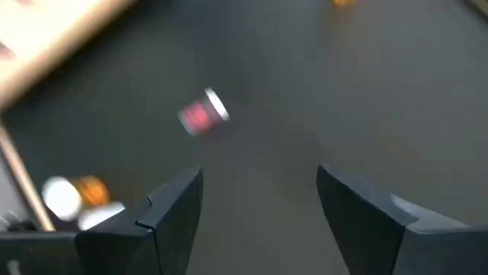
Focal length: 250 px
How far ahead of your fingertips is the pink bottle at (203, 115), counting only the way the gripper faces (millimeters)? Roughly is fine. Leave out the unit. Answer: 252
how far is the pink bottle at (203, 115) off the gripper centerline, left or right (millimeters)? Roughly is fine. Leave out the unit. Count left as positive. Answer: 67
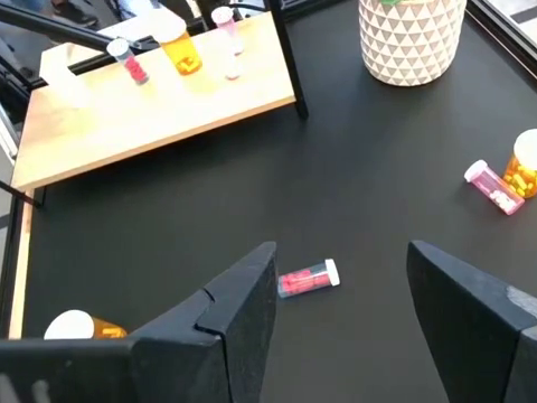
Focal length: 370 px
How far ahead of your fingertips is the pink bottle at (309, 279), counting only the way the gripper faces (millimeters)? Roughly is fine. Leave out the unit. Answer: 225
how far is the pink bottle at (309, 279) off the gripper centerline, left or right (millimeters)? Roughly is fine. Leave out the unit. Count left as positive. Answer: 19
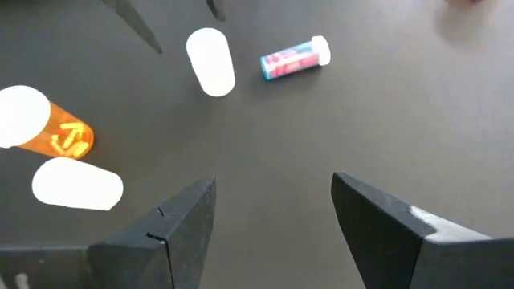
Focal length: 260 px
How far ahead of your fingertips is the orange bottle at (48, 128), counting only the way the gripper faces (millimeters)? Roughly is fine. Leave out the unit. Answer: 89
how far is the white bottle at (76, 185) off the gripper centerline, left or right (millimeters)? Roughly is fine. Leave out the unit. Use signs: + is left. Answer: 136
